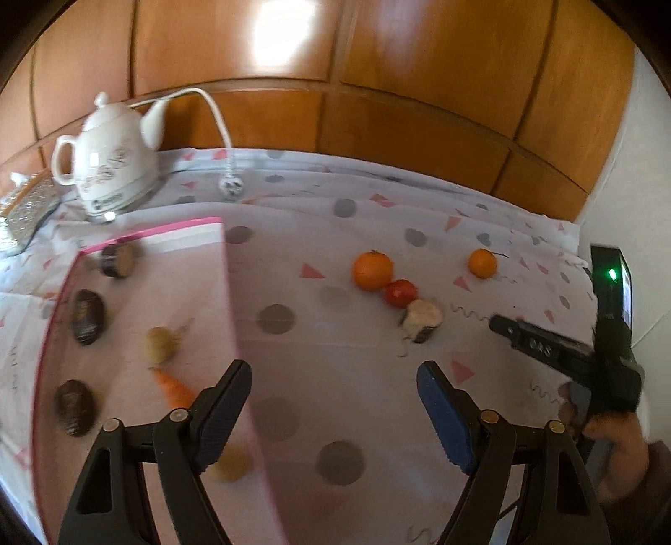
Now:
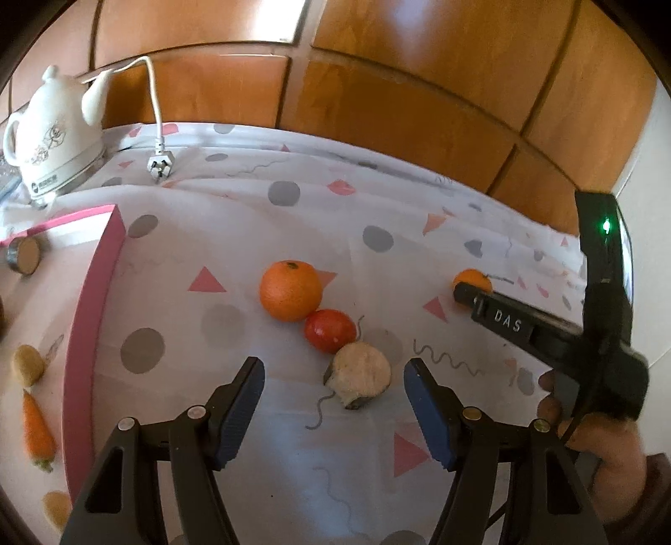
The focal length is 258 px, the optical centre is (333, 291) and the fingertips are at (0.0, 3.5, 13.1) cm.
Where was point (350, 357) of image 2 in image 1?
[417, 307]
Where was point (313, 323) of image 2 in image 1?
[391, 289]
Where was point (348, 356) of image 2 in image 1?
[416, 307]
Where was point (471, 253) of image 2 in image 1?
[482, 243]
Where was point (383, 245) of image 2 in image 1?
[420, 241]
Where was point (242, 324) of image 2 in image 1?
[346, 296]
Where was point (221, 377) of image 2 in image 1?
[343, 330]
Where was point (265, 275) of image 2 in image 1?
[357, 262]
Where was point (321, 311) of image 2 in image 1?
[396, 281]
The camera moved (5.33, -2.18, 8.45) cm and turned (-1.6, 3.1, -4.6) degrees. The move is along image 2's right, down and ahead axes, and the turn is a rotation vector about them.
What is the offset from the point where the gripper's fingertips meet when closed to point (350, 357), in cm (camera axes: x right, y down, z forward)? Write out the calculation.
Same point in image 1: (417, 307)
Lens distortion: too large to triangulate
Depth by eye: about 13.5 cm
Right of the camera = (x - centre x) * depth / focal length = (350 - 333) * 13.5 / 258 = 0.9 cm
Down from the camera = (y - centre y) * depth / focal length = (357 - 291) * 13.5 / 258 = 3.5 cm
From the fingertips = (right, down, depth) - fingertips = (0.9, 3.5, 13.5) - (0.0, 3.5, 13.1) = (0.9, 0.0, 0.4) cm
Would closing now pinch that exact spot? yes
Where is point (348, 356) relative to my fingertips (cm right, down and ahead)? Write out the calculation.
Same point in image 1: (416, 307)
Lens distortion: too large to triangulate
Depth by eye: about 13.5 cm
Right of the camera = (x - centre x) * depth / focal length = (348 - 333) * 13.5 / 258 = 0.8 cm
Down from the camera = (y - centre y) * depth / focal length = (356 - 291) * 13.5 / 258 = 3.4 cm
From the fingertips = (right, down, depth) - fingertips = (0.8, 3.4, 13.5) - (0.0, 3.5, 13.1) = (0.8, -0.1, 0.4) cm
Would closing now pinch that exact spot? yes
